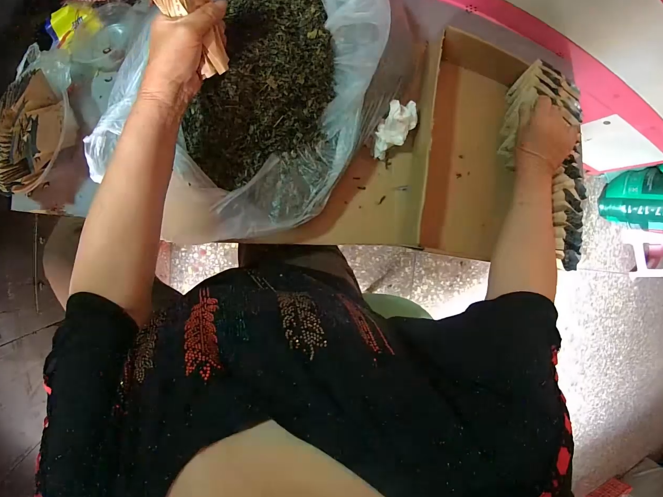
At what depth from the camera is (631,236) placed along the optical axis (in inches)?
47.17

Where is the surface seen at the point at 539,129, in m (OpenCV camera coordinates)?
(0.267, -0.155, 0.336)

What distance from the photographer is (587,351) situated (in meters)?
1.218

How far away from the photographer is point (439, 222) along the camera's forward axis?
446mm

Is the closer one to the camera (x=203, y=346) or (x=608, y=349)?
(x=203, y=346)

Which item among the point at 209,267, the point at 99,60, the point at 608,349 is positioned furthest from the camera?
the point at 608,349

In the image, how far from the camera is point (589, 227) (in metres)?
1.199

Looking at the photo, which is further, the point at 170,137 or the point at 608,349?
the point at 608,349

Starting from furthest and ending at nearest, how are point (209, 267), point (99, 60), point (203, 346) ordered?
point (209, 267) > point (99, 60) > point (203, 346)

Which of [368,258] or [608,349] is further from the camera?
[608,349]

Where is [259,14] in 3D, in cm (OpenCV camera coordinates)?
(-9.3, -26.9, 29.9)

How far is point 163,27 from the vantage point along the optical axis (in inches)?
7.97

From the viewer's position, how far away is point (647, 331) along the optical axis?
54.95 inches

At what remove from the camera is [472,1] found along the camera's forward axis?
0.433 meters

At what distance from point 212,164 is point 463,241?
36.0cm

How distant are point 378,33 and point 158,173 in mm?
267

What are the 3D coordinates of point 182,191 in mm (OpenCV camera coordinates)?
(-173, -63, 341)

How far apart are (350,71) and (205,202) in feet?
0.725

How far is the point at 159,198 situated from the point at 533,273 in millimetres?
391

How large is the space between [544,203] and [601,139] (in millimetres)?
867

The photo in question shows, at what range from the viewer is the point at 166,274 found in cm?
90.5

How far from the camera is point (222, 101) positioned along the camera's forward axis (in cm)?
31.2

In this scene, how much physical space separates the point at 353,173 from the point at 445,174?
0.139m
